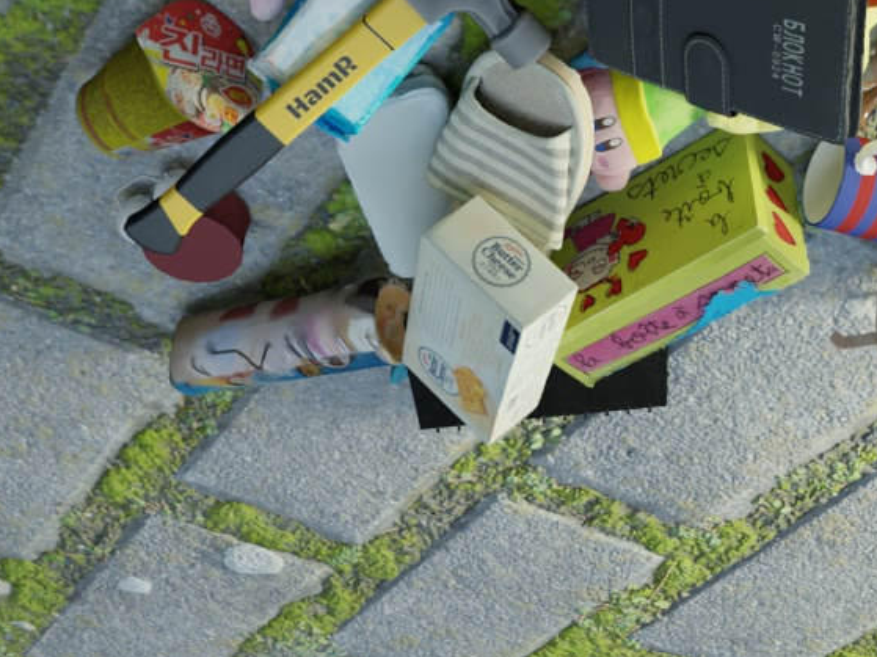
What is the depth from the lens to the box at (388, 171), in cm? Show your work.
Opposite edges: (409, 75), (409, 279)
Physical span parallel to the image plane ≈ 16.0 cm
Span in the image = 279 − 75 = 204 px
Focal length ≈ 1440 px
Depth = focal length × physical span ÷ span in the image = 1440 × 16.0 ÷ 204 = 112.9 cm
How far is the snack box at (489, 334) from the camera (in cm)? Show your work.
Opposite edges: (418, 252), (550, 372)
Physical span parallel to the image plane ≈ 13.4 cm
Span in the image = √((550 − 418)² + (372 − 252)²) = 178 px
Depth = focal length × physical span ÷ span in the image = 1440 × 13.4 ÷ 178 = 108.4 cm
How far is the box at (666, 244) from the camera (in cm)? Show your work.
Opposite edges: (557, 350), (804, 226)
Physical span parallel to the image plane ≈ 21.6 cm
Span in the image = √((804 − 557)² + (350 − 226)²) = 276 px
Depth = focal length × physical span ÷ span in the image = 1440 × 21.6 ÷ 276 = 112.7 cm
